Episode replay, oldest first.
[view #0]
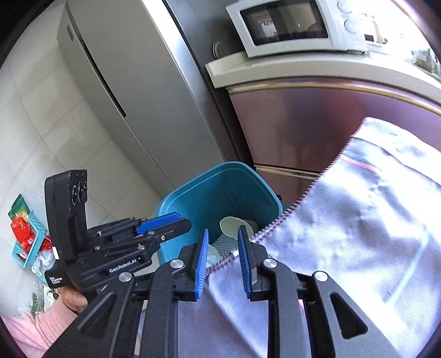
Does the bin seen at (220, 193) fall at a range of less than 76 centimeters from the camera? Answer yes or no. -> Yes
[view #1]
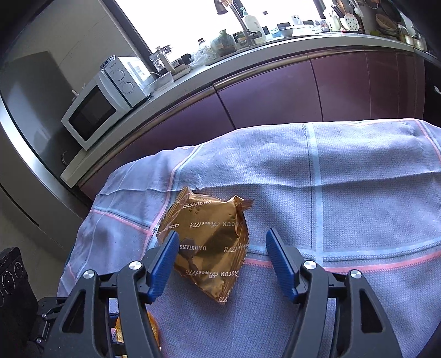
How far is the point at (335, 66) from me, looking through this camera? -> It's roughly 37.4 centimeters from the lens.
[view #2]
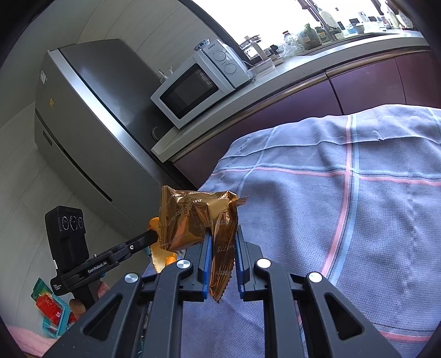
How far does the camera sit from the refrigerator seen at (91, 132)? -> Roughly 57.6 centimeters from the viewpoint.
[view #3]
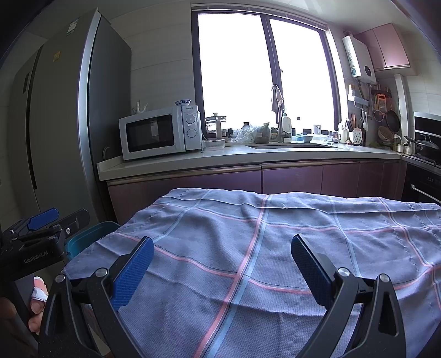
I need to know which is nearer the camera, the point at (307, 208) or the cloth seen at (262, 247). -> The nearer one is the cloth seen at (262, 247).
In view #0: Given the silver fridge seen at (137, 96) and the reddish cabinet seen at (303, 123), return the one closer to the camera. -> It's the reddish cabinet.
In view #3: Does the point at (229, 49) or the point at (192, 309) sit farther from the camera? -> I think the point at (229, 49).
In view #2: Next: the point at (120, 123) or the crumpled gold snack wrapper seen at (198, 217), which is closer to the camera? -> That's the crumpled gold snack wrapper seen at (198, 217).
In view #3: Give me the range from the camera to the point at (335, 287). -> Roughly 5.7 centimeters from the viewpoint.
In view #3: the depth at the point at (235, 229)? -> That's 30.8 centimeters.
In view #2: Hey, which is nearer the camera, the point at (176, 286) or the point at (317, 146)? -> The point at (176, 286), by the look of it.
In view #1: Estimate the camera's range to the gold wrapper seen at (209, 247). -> It's roughly 11.4 centimeters from the lens.
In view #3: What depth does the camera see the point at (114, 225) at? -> The camera is 45.2 centimeters from the point at (114, 225).
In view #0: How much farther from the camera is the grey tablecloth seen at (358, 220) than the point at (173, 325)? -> The grey tablecloth seen at (358, 220) sits 6.2 centimeters further back.
